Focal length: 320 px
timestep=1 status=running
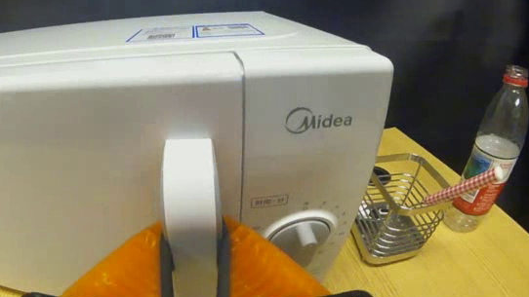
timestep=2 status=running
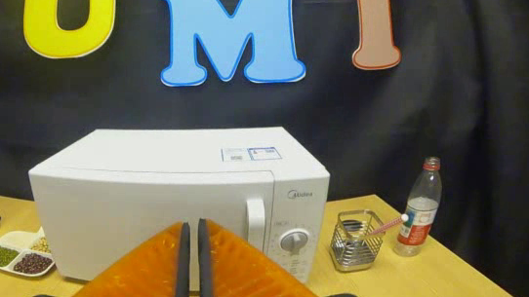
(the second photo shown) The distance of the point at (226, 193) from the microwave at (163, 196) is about 76 mm.
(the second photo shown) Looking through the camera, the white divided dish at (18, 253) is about 454 mm away.
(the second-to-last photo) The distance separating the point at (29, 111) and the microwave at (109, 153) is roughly 40 mm.
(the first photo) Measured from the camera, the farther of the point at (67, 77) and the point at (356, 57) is the point at (356, 57).
